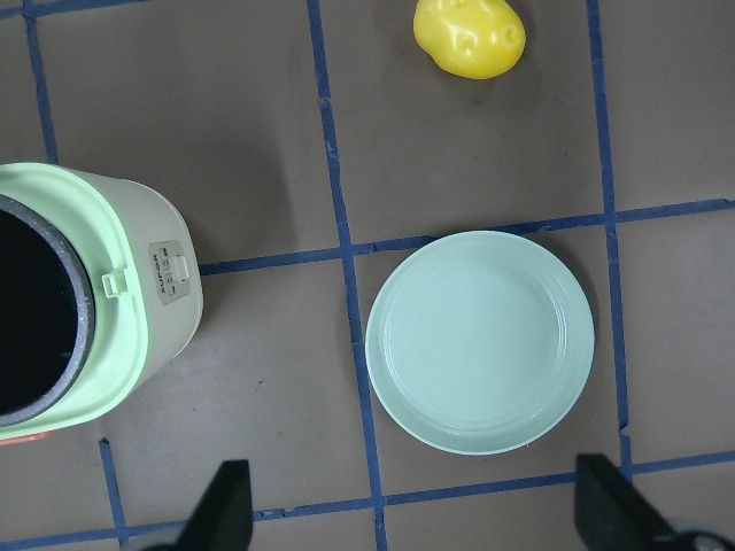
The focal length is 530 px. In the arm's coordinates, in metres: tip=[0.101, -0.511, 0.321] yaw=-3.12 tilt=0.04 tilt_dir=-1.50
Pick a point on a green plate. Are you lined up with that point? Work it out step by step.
Green plate: pixel (480, 338)
Going straight down, the gripper lands at: (385, 321)
Error right in the image ≈ 0.087 m
Error up in the image ≈ -0.018 m
Image right, in the arm's axes = (cos(yaw), sin(yaw)) = (cos(-3.12), sin(-3.12)) = (-1.000, -0.022)
Image up, in the arm's axes = (-sin(yaw), cos(yaw)) = (0.022, -1.000)
Move = error right × image right + error up × image up = 0.087 × (-1.000, -0.022) + (-0.018) × (0.022, -1.000) = (-0.087, 0.016) m
New position = tip + move = (0.101, -0.511) + (-0.087, 0.016) = (0.014, -0.495) m
Length of the move = √((-0.087)² + 0.016²) = 0.088 m
Lined up (within 0.02 m)? 0.088 ≥ 0.02, so no
